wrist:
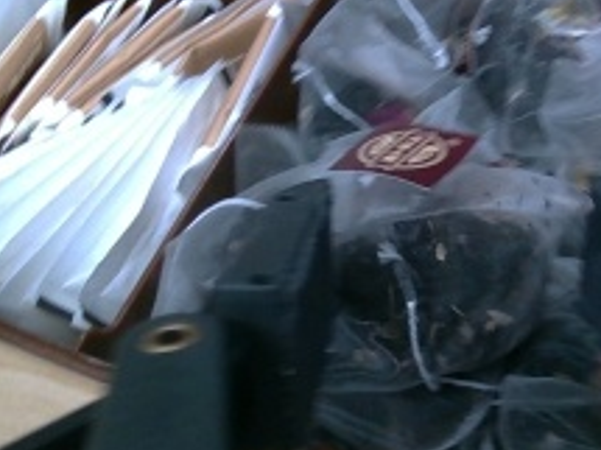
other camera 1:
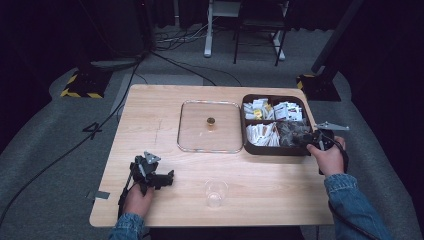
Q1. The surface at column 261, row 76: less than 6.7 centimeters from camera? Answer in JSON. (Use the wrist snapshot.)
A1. {"result": false}

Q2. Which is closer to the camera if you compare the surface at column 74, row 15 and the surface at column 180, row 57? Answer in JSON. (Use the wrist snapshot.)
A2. {"result": "surface at column 180, row 57"}

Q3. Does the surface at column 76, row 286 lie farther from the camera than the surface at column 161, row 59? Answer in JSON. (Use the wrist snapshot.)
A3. {"result": false}

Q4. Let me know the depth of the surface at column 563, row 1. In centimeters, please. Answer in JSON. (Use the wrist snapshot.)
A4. {"result_cm": 13.7}

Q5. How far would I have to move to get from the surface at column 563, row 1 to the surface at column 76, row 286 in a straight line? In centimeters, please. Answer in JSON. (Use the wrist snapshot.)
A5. {"result_cm": 12.7}

